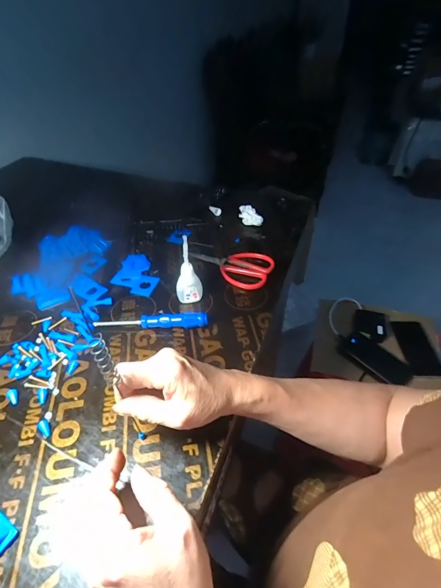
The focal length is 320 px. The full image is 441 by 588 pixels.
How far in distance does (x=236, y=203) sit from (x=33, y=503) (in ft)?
1.724

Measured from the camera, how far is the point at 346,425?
0.341 meters

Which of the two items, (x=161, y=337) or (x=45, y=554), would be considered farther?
(x=161, y=337)

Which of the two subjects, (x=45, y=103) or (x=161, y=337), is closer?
(x=161, y=337)

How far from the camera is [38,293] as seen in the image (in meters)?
0.486

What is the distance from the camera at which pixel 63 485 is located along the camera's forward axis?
0.978 feet

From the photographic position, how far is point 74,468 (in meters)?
0.308

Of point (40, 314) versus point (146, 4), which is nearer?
point (40, 314)

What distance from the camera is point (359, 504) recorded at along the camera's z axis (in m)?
0.267

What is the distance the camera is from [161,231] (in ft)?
1.975

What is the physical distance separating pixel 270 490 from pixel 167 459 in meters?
0.243

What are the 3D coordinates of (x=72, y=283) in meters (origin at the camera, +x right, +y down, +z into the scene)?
(-0.231, -0.017, 0.502)

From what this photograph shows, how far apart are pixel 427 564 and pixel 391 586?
0.030 m

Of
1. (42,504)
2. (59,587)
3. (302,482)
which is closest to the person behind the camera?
(59,587)

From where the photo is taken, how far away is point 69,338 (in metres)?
0.418

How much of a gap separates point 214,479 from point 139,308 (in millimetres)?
245

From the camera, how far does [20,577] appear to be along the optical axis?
0.252m

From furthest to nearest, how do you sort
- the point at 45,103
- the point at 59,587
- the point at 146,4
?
1. the point at 45,103
2. the point at 146,4
3. the point at 59,587

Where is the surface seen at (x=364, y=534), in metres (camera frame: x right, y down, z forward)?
(0.109, 0.182, 0.244)

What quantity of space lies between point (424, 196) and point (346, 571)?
8.204ft

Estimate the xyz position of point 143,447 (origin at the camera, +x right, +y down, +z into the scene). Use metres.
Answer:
(-0.076, 0.152, 0.318)

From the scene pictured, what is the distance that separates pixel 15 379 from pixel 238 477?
0.348 meters

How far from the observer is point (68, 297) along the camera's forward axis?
0.479m
